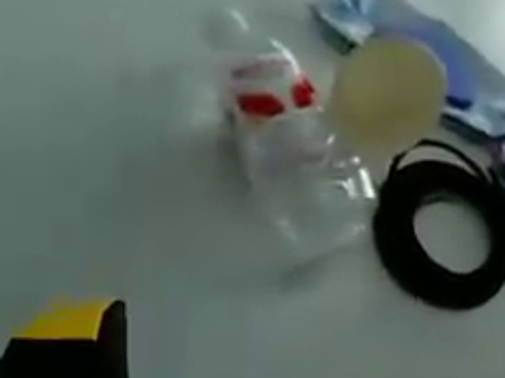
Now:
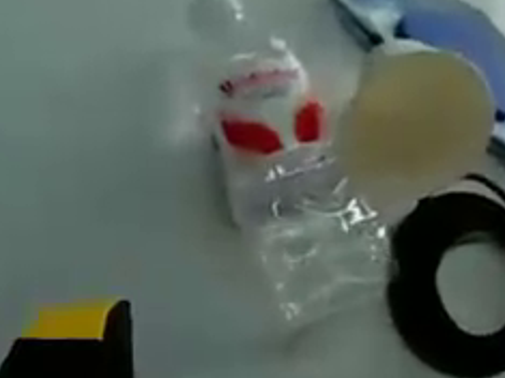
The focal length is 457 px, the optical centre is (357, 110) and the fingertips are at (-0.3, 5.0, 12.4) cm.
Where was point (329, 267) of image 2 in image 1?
[327, 213]
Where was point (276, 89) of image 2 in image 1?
[276, 72]
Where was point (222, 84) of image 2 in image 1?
[234, 72]
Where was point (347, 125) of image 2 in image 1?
[332, 111]
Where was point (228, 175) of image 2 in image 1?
[242, 140]
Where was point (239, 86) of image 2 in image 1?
[248, 72]
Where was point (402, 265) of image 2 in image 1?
[383, 216]
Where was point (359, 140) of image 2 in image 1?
[343, 121]
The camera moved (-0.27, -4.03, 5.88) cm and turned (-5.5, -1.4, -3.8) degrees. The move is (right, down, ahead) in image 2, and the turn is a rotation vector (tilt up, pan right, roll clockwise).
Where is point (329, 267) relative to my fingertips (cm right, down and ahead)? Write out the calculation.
Same point in image 1: (327, 213)
Lens distortion: small
With the camera's turn undone = (327, 213) rotated by (5.5, 1.4, 3.8) degrees = (333, 166)
Disparity in y = 166 − 267 = -101 px
Pixels from centre = 166 − 110 = 56 px
Depth = (focal length × move down − pixels from centre × move ahead) ÷ disparity = (457 × (-4.03) − 56 × 5.88) ÷ (-101) = (-1841.71 − 329.28) ÷ (-101) = -2170.99 ÷ (-101) = 21.5 cm
Right of the camera ≈ -1.4 cm
Down from the camera ≈ 7.7 cm
Offset = (right, down, depth) − fingertips = (-1.4, 7.7, 21.5) − (-0.3, 5.0, 12.4) = (-1.1, 2.7, 9.1) cm
Would the fingertips close on that exact spot? no
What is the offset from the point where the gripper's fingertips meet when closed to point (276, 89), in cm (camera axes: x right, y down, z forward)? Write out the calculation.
Same point in image 1: (276, 72)
Lens distortion: small
With the camera's turn undone = (276, 72) rotated by (5.5, 1.4, 3.8) degrees = (291, 23)
Disparity in y = 23 − 89 = -66 px
Pixels from centre = 23 − 110 = -87 px
Depth = (focal length × move down − pixels from centre × move ahead) ÷ disparity = (457 × (-4.03) − (-87) × 5.88) ÷ (-66) = (-1841.71 − (-511.56)) ÷ (-66) = -1330.15 ÷ (-66) = 20.2 cm
Right of the camera = (x − centre x) × depth ÷ focal length = (276 − 357) × 20.2 ÷ 457 = -3.6 cm
Down from the camera = (y − centre y) × depth ÷ focal length = (89 − 110) × 20.2 ÷ 457 = -0.9 cm
Offset = (right, down, depth) − fingertips = (-3.6, -0.9, 20.2) − (-0.3, 5.0, 12.4) = (-3.3, -5.9, 7.8) cm
Would the fingertips close on that exact spot? no
